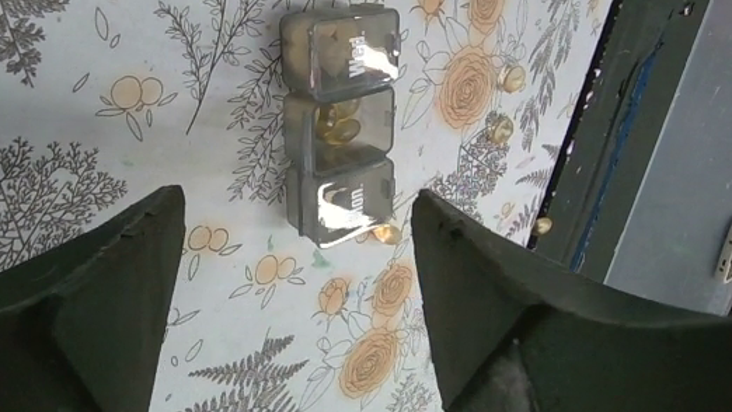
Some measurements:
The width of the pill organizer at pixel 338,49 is 1.6 inches.
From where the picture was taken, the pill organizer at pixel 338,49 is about 7.2 inches away.
